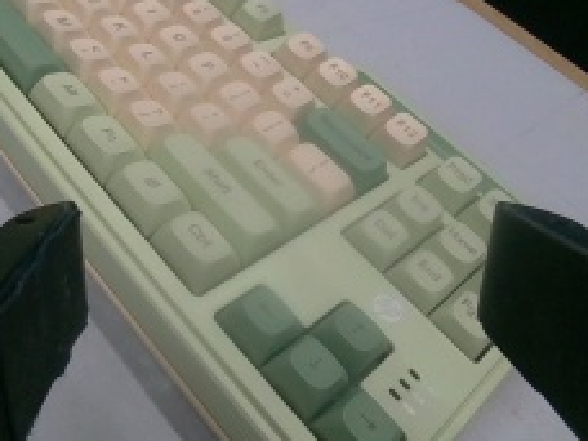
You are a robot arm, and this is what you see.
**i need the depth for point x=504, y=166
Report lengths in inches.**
12.3 inches

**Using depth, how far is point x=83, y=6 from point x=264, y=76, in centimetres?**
7.6 centimetres

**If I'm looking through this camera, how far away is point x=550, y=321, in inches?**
3.4 inches

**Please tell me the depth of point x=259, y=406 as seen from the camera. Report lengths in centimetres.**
14.2 centimetres

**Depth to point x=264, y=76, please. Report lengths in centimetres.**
21.9 centimetres

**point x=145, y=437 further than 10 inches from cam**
No

